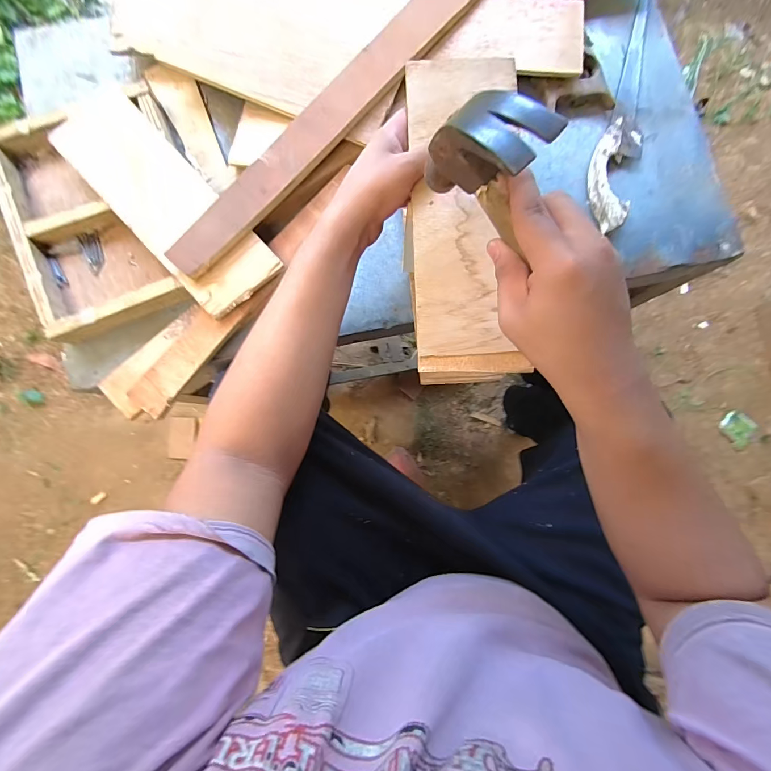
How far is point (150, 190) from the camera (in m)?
0.445
